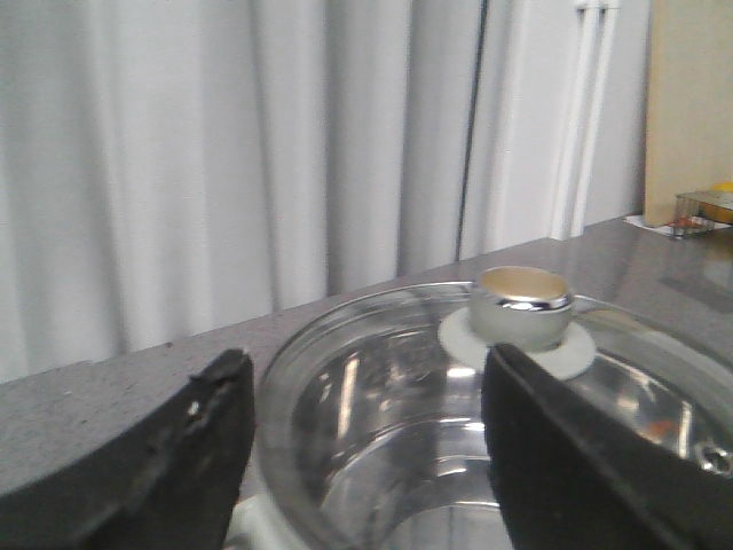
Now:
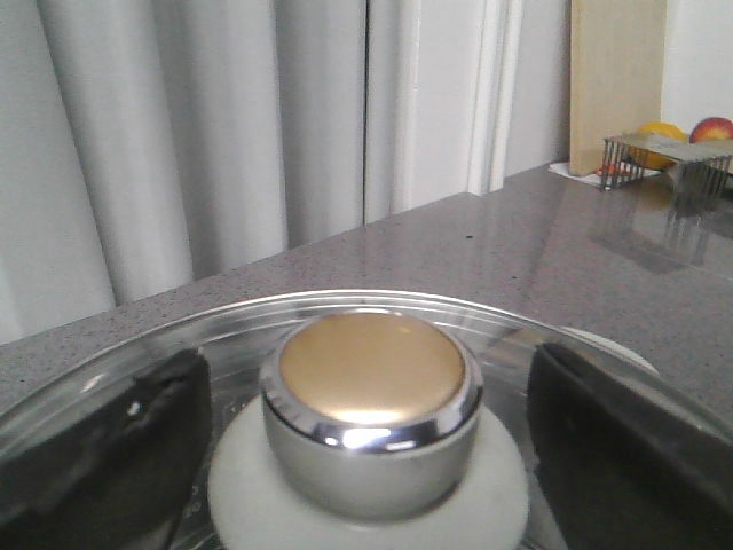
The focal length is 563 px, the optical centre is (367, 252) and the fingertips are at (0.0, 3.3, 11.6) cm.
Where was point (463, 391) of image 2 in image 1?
[563, 295]
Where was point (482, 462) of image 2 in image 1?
[571, 338]
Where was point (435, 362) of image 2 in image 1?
[551, 284]
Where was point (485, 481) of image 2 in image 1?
[573, 344]
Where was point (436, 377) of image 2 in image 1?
[552, 289]
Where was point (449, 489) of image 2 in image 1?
[556, 344]
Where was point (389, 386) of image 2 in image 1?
[531, 290]
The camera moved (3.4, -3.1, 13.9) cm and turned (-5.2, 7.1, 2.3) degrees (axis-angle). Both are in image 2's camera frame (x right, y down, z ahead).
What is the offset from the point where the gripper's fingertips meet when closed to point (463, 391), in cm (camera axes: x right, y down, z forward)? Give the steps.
In image 1: (563, 295)
Lens distortion: small
Corrected for the turn = (563, 295) rotated by (5.2, -7.1, -2.3) degrees = (488, 237)
Shift in y = 237 - 391 = -154 px
Pixels from centre = 237 - 252 = -15 px
Depth = (focal length · move down - pixels from centre · move ahead) / shift = (563 · (-3.1) - (-15) · 13.9) / (-154) = (-1745.3 - (-208.5)) / (-154) = -1536.8 / (-154) = 10.0 cm
Right of the camera = (x - centre x) · depth / focal length = (463 - 367) · 10.0 / 563 = 1.7 cm
Down from the camera = (y - centre y) · depth / focal length = (391 - 252) · 10.0 / 563 = 2.5 cm
From the fingertips = (right, down, depth) - fingertips = (1.7, 2.5, 10.0) - (0.0, 3.3, 11.6) = (1.7, -0.8, -1.6) cm
If I closed now, would that point be between the fingertips? maybe
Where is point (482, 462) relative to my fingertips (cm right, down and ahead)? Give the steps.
In image 1: (571, 338)
Lens distortion: small
Corrected for the turn = (571, 338) rotated by (5.2, -7.1, -2.3) degrees = (496, 278)
Shift in y = 278 - 462 = -184 px
Pixels from centre = 278 - 252 = 26 px
Depth = (focal length · move down - pixels from centre · move ahead) / shift = (563 · (-3.1) - 26 · 13.9) / (-184) = (-1745.3 - 361.4) / (-184) = -2106.7 / (-184) = 11.4 cm
Right of the camera = (x - centre x) · depth / focal length = (482 - 367) · 11.4 / 563 = 2.3 cm
Down from the camera = (y - centre y) · depth / focal length = (462 - 252) · 11.4 / 563 = 4.3 cm
From the fingertips = (right, down, depth) - fingertips = (2.3, 4.3, 11.4) - (0.0, 3.3, 11.6) = (2.3, 1.0, -0.2) cm
If I closed now, would that point be between the fingertips? maybe
